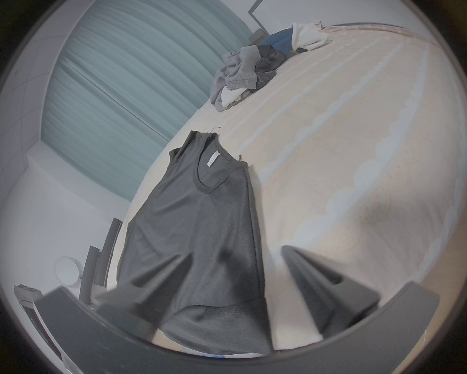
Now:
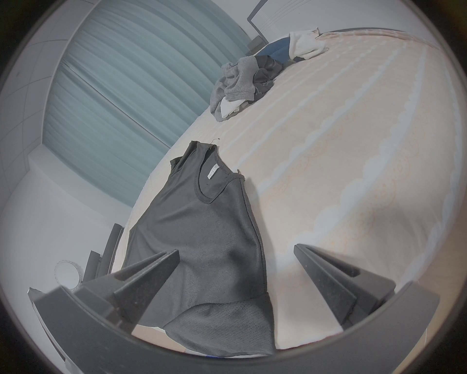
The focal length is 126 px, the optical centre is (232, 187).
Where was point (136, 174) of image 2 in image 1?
[135, 169]
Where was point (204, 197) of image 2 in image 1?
[203, 185]
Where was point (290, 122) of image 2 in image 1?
[295, 107]
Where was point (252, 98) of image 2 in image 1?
[254, 87]
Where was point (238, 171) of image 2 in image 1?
[240, 157]
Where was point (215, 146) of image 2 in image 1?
[215, 134]
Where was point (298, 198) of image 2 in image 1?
[308, 181]
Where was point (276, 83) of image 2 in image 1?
[279, 73]
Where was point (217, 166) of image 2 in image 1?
[217, 153]
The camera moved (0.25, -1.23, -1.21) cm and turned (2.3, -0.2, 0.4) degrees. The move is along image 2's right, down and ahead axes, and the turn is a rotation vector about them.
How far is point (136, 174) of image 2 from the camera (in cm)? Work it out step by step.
In image 1: (135, 169)
Lens distortion: too large to triangulate
Depth by eye ≈ 176.2 cm
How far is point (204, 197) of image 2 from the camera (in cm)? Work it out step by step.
In image 1: (203, 185)
Lens distortion: small
Corrected for the turn = (203, 185) rotated by (-2.3, 0.2, -0.4) degrees = (203, 190)
Shift in y = 190 - 197 = -7 px, too small to triangulate
Depth by eye ≈ 21.5 cm
